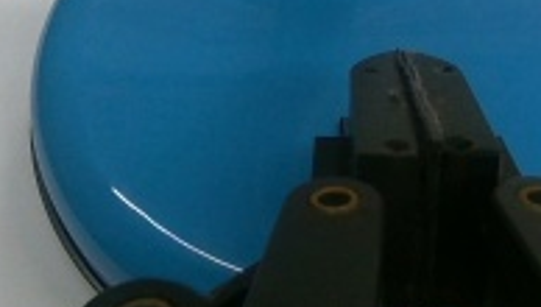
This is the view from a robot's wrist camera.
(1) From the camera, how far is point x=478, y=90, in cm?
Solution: 12.1 cm
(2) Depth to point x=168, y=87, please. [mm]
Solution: 122 mm
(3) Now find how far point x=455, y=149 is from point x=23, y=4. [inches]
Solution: 5.1 in
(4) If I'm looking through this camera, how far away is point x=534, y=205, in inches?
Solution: 2.7 in
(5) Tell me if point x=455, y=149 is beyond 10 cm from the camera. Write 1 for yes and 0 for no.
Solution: 0
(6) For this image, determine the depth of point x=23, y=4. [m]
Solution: 0.164 m
